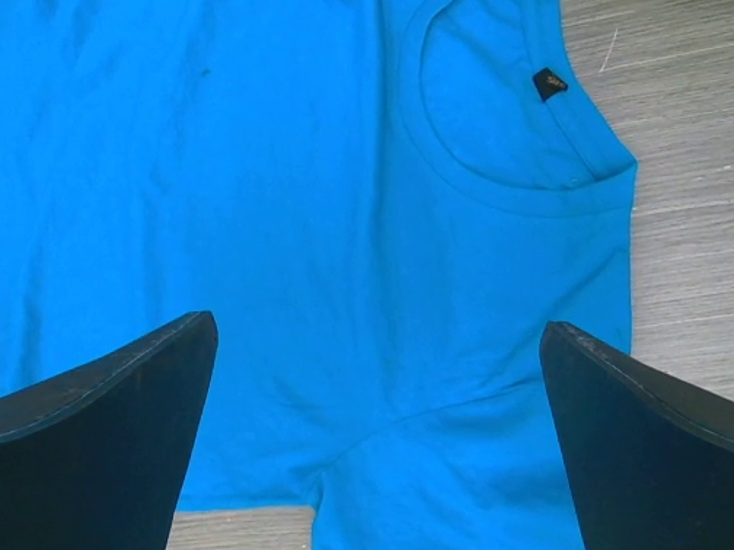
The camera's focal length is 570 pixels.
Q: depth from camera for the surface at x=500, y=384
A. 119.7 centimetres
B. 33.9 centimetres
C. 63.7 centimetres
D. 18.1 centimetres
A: B
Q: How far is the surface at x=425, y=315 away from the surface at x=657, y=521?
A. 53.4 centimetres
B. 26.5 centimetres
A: B
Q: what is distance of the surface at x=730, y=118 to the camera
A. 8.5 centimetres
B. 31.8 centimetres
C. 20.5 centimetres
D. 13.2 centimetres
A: B
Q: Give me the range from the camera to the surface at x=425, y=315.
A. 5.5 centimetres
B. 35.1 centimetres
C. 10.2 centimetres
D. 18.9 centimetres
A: B
